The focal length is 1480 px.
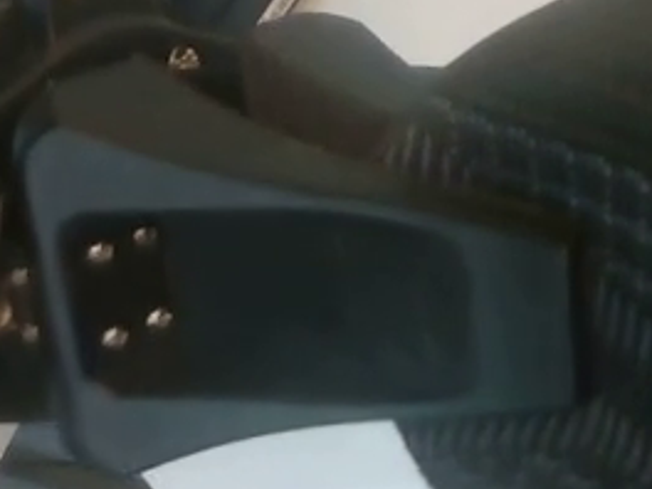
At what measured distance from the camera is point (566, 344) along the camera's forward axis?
0.524 ft

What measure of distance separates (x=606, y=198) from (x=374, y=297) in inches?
1.33

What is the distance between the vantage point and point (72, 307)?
0.195 meters

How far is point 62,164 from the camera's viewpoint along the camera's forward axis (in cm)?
18.8

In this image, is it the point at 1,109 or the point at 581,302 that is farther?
the point at 1,109

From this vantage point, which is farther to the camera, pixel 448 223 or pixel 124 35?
pixel 124 35

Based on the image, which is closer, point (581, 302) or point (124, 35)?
point (581, 302)

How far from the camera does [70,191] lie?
7.45 inches

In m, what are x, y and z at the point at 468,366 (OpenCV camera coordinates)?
(0.016, 0.014, 0.170)

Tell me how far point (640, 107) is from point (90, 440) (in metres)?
0.092

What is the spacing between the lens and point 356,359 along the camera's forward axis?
0.183m

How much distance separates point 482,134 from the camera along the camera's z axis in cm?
17.2

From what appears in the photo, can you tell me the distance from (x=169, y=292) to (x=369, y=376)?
31mm

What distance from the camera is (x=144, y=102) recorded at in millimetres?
199

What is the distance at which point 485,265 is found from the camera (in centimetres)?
16.7

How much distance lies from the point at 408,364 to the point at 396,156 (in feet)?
0.089

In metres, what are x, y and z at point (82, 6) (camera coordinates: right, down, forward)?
(-0.035, -0.034, 0.221)

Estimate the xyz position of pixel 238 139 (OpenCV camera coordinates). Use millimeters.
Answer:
(-11, -13, 191)

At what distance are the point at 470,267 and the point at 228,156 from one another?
3.6 cm

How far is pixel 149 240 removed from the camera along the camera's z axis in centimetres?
19.2

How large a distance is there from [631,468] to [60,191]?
80 millimetres
